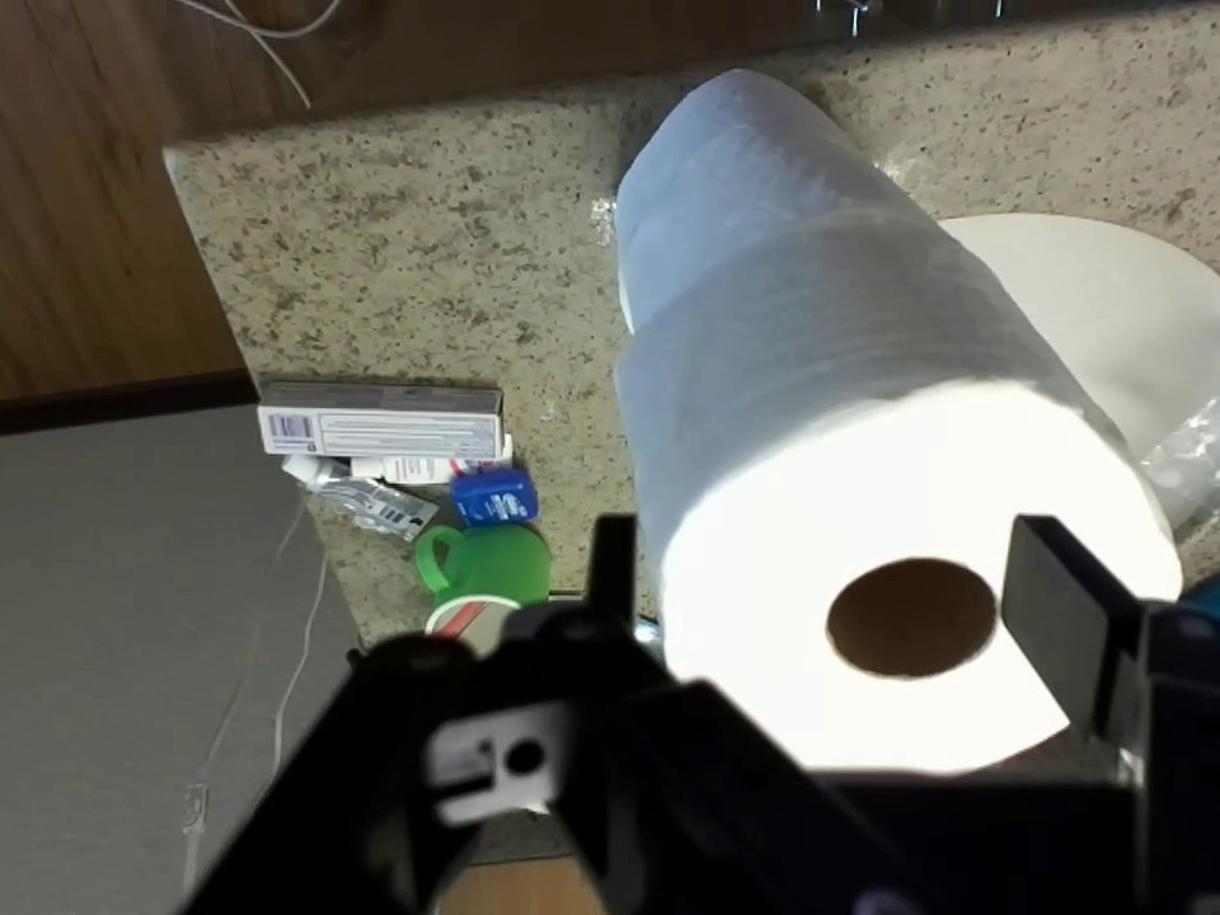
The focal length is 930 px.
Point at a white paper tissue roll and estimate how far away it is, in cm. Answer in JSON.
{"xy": [859, 414], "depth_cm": 20.1}
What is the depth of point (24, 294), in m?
1.488
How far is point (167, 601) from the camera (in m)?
1.094
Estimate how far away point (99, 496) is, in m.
1.310
